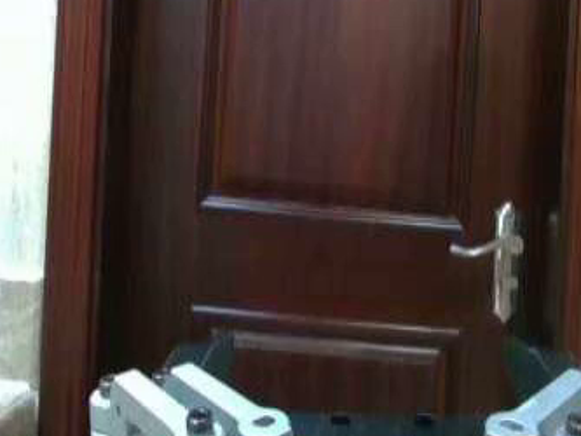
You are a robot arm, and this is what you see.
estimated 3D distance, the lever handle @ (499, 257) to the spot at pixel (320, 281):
28.2 cm.
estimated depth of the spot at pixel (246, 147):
90.8 cm.
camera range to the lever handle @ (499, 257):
86.1 cm.
